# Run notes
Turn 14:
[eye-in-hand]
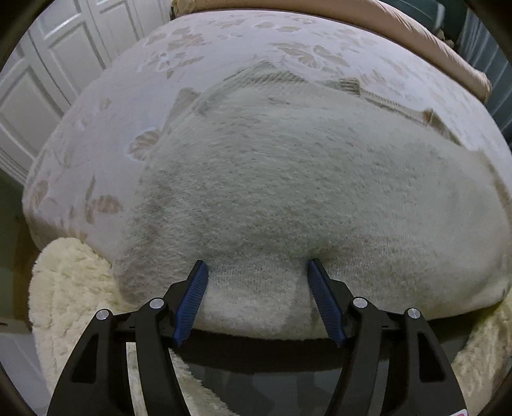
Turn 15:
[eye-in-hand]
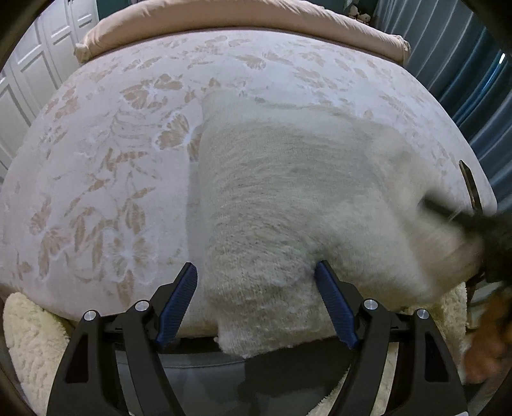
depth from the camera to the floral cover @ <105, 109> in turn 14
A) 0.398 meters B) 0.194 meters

B

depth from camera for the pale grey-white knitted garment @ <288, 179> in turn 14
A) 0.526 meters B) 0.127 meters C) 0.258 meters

B

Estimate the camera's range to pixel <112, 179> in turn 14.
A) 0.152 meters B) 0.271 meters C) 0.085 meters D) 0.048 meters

A

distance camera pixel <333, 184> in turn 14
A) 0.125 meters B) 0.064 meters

A

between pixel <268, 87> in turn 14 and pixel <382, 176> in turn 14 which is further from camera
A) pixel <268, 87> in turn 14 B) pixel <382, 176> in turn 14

A

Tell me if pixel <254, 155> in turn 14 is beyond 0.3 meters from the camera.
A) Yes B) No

B

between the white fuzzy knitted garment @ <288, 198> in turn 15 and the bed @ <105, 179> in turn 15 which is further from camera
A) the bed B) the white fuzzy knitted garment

A

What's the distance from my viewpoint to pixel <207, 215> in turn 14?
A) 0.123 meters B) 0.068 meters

A

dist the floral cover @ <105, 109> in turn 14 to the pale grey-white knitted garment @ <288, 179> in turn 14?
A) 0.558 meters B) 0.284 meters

B

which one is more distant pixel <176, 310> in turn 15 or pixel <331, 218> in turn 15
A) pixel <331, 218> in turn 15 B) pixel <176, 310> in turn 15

A

